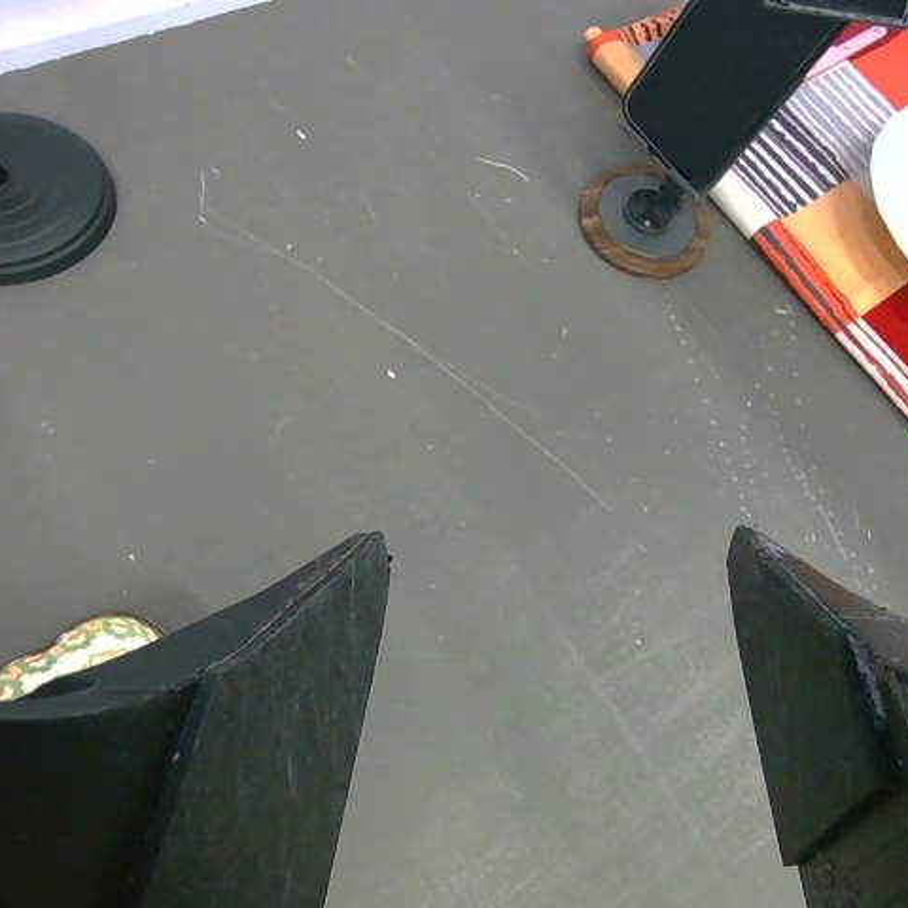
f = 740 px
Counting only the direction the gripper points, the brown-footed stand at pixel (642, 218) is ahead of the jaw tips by 0.371 metres.
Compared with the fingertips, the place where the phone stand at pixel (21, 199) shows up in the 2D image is higher.
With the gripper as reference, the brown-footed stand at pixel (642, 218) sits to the right.
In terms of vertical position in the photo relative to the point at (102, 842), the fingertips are further up.
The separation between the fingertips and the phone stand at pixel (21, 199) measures 0.430 metres.
